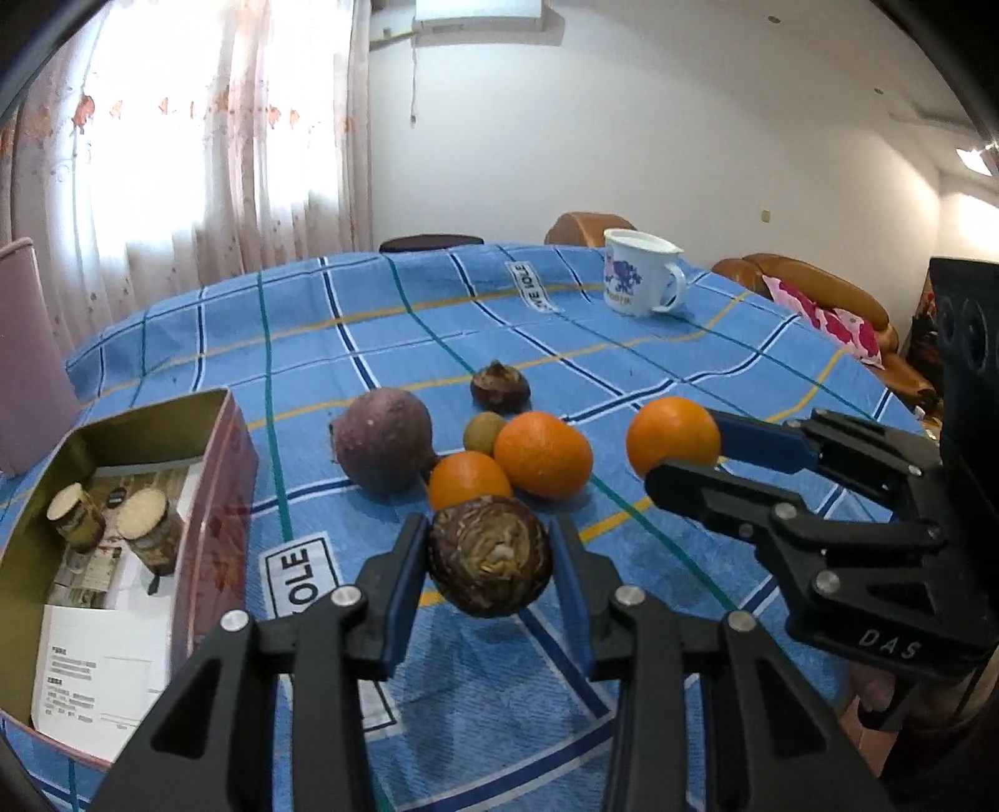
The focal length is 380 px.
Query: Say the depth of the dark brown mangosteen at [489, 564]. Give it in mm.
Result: That's 99 millimeters.
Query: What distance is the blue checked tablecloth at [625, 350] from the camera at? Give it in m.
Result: Its depth is about 0.337 meters.
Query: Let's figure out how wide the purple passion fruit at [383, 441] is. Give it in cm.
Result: Maybe 4.9 centimeters.
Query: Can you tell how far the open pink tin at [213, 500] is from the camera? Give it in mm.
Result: 125 millimeters or so.
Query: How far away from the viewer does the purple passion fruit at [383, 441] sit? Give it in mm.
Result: It's roughly 162 millimeters from the lens.
